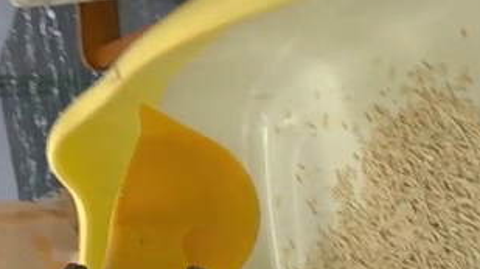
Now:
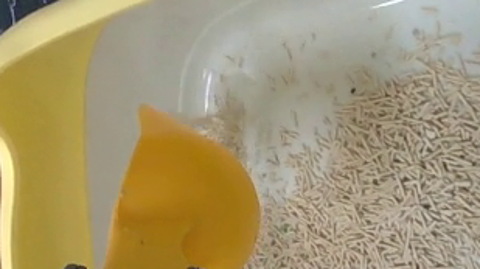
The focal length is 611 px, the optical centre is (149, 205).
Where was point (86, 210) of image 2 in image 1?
hidden
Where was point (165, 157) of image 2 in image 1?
moved
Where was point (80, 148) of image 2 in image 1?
hidden
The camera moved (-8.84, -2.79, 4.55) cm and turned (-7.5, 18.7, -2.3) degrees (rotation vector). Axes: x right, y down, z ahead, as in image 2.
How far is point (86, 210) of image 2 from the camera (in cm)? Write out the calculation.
Match in image 1: hidden, so can't triangulate
Depth by eye ≈ 34.4 cm
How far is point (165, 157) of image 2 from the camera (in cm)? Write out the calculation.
Match in image 1: it moved, so can't triangulate
Depth by eye ≈ 19.0 cm
